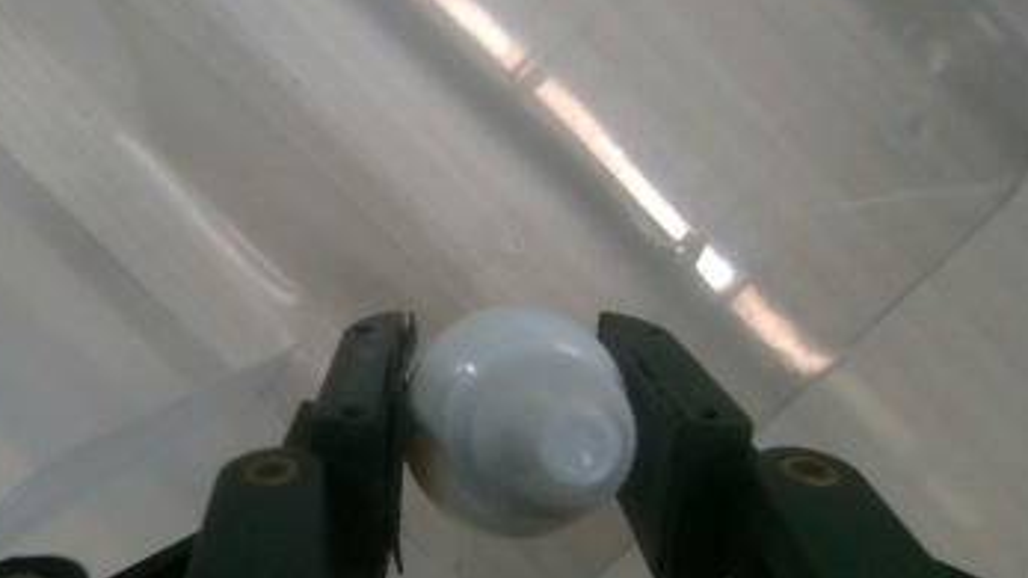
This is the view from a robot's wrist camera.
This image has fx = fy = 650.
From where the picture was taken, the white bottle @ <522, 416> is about 2.8 in away.
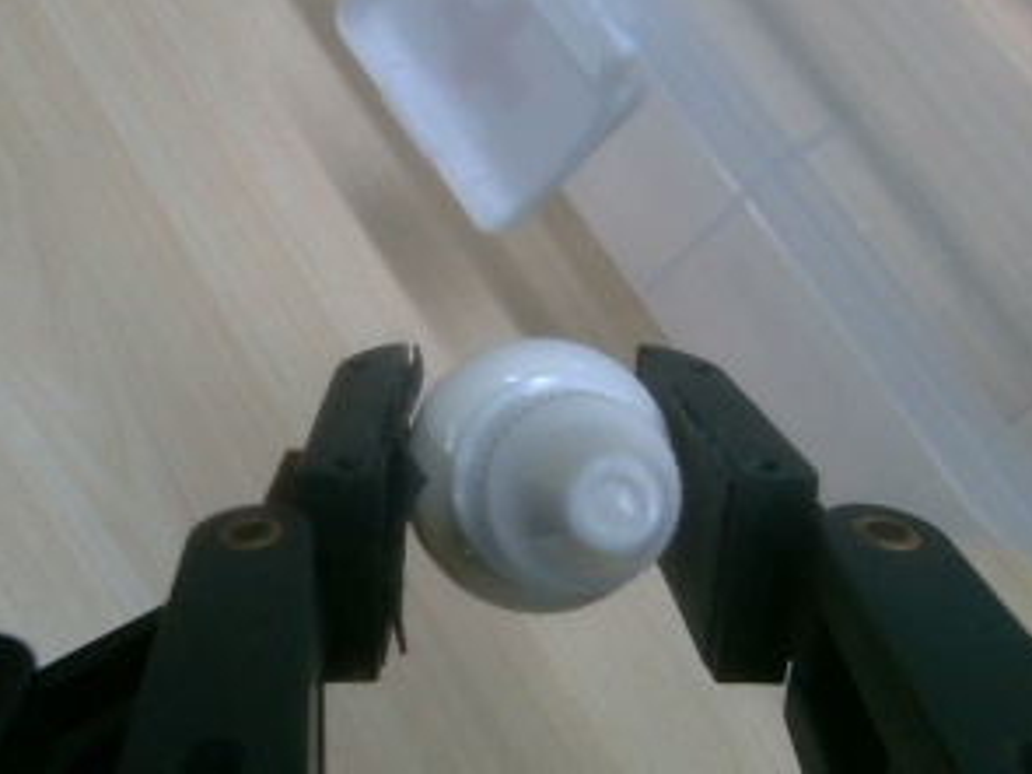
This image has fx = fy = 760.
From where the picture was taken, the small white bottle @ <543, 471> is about 2.8 in away.
